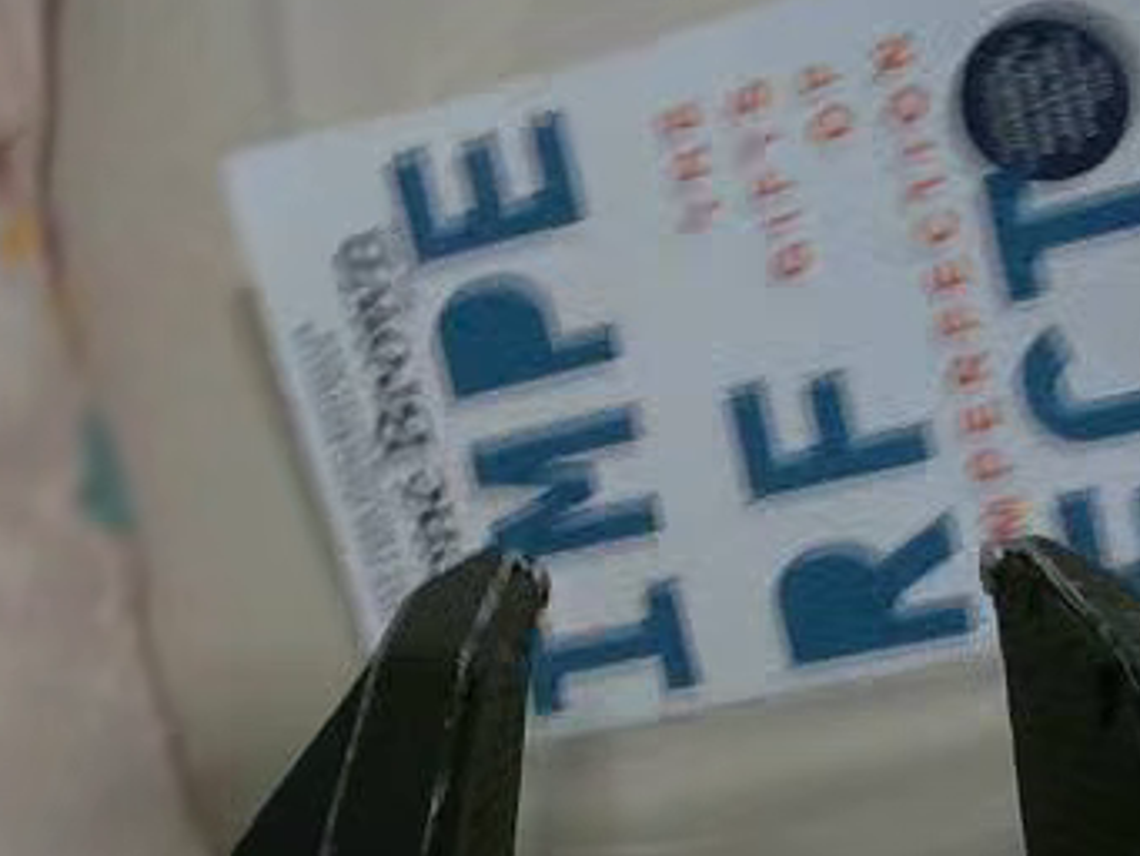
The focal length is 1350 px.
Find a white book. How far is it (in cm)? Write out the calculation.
Pixel: (793, 362)
Edges: (678, 34), (870, 668)
Apparent span = √((870 − 678)² + (668 − 34)²) = 662 px
Actual span ≈ 14.6 cm
Depth = focal length × actual span ÷ apparent span = 1350 × 14.6 ÷ 662 = 29.8 cm
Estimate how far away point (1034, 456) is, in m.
0.287
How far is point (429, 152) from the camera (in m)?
0.302
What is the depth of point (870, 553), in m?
0.295
